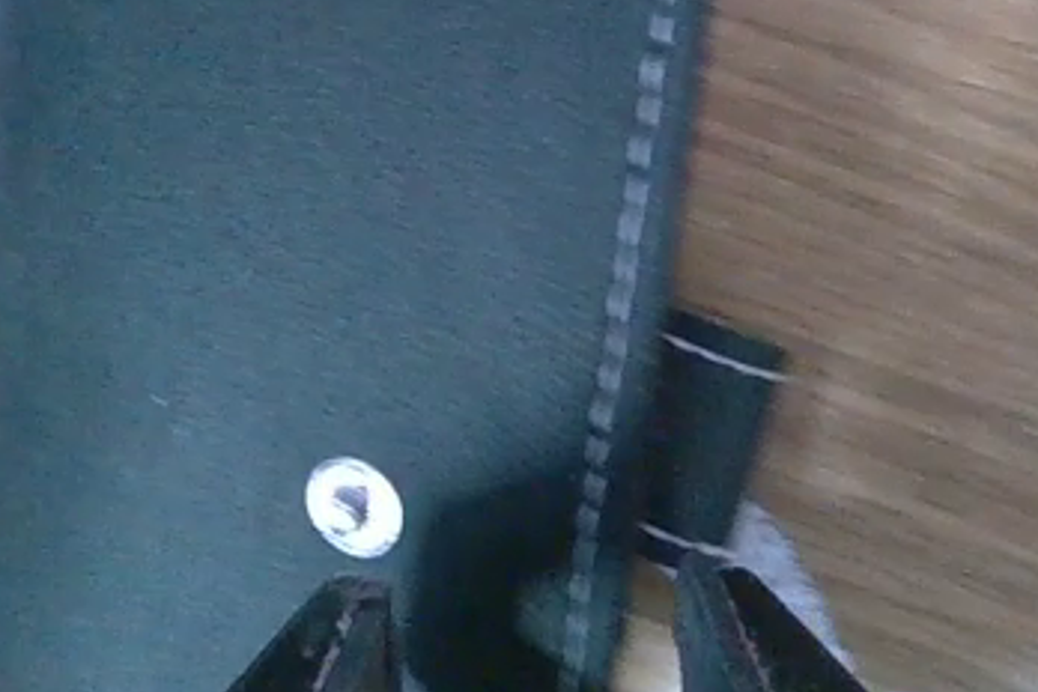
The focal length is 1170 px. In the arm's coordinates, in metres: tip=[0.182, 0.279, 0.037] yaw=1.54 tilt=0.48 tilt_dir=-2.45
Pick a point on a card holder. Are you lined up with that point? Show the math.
Card holder: pixel (329, 189)
Where the gripper would land: (549, 627)
Offset right in the image ≈ -0.020 m
Offset up in the image ≈ 0.036 m
Image right, in the arm's axes = (cos(yaw), sin(yaw)) = (cos(1.54), sin(1.54)) = (0.031, 1.000)
Image up, in the arm's axes = (-sin(yaw), cos(yaw)) = (-1.000, 0.031)
Move = offset right × image right + offset up × image up = -0.020 × (0.031, 1.000) + 0.036 × (-1.000, 0.031) = (-0.037, -0.019) m
Target = tip + move = (0.182, 0.279) + (-0.037, -0.019) = (0.145, 0.260) m
Distance to move = √((-0.037)² + (-0.019)²) = 0.042 m
Lined up (within 0.02 m)? 0.042 ≥ 0.02, so no
